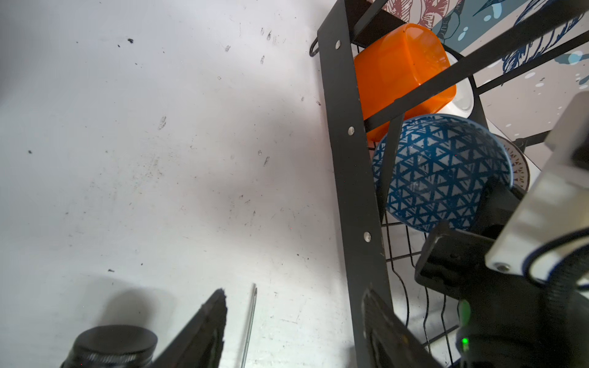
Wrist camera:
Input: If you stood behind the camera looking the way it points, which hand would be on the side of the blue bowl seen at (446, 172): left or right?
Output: right
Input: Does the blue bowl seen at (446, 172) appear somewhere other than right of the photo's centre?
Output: no
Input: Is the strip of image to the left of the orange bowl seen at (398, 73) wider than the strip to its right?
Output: yes
